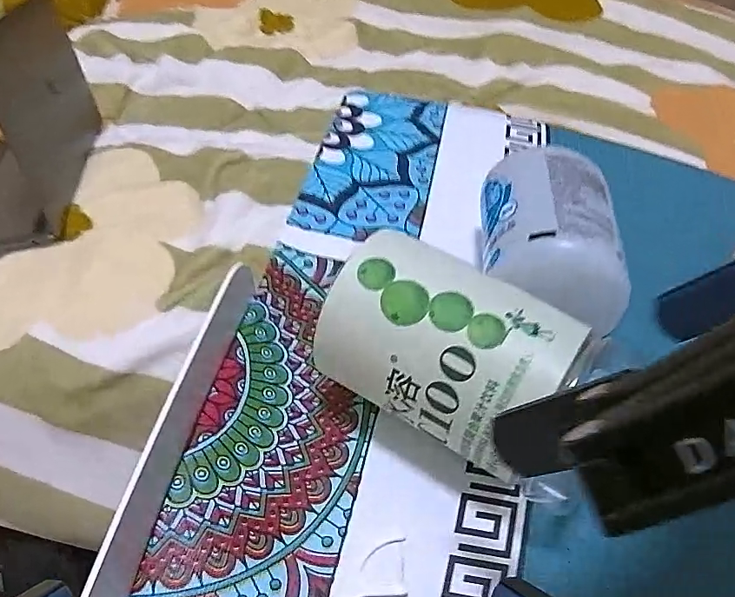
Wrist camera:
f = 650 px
**Question:** For my depth test, please say which of point (167, 552) and point (692, 19) is the farther object. Tell me briefly.
**Answer:** Point (692, 19) is further away.

**Question:** How far is point (338, 487) from me, looking through this camera? Tell me briefly.
**Answer:** Around 0.23 m.

**Question:** Give me the depth of point (129, 404). Tell me briefly.
**Answer:** 0.52 m, roughly.

**Question:** Which is farther away in this picture, point (116, 461) or point (325, 109)? Tell me briefly.
**Answer:** Point (325, 109) lies farther out.

